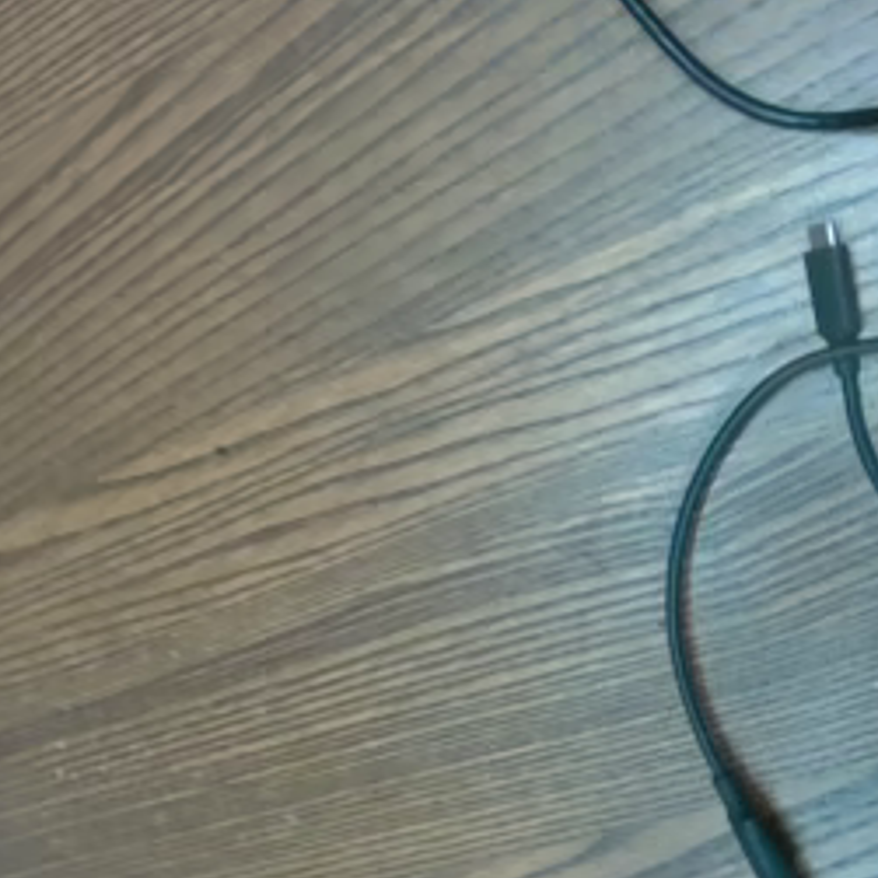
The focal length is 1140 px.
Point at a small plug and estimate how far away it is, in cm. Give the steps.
Location: (834, 299)
Opposite edges: (820, 222), (844, 345)
Size in pixels = sqrt((844 - 820)^2 + (345 - 222)^2) = 125 px
Physical size: about 3.3 cm
Distance = focal length * physical size / size in pixels = 1140 * 3.3 / 125 = 30.1 cm
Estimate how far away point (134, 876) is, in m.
0.411
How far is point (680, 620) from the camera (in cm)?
33.1
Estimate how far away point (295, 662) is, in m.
0.379
